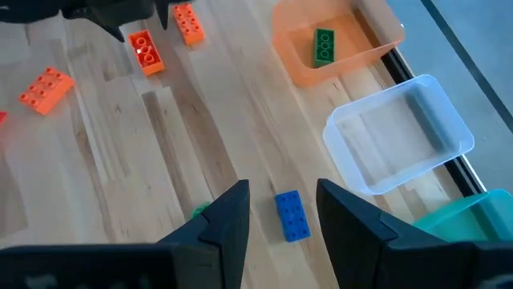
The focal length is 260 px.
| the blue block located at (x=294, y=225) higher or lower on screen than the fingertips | Lower |
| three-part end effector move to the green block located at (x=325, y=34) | Right: 0.096 metres, up: 0.076 metres, forward: 0.379 metres |
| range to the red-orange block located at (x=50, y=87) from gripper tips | 0.403 metres |
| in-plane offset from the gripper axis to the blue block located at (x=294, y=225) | Right: 0.033 metres, down: 0.168 metres |
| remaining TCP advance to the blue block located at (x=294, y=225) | 0.192 metres |
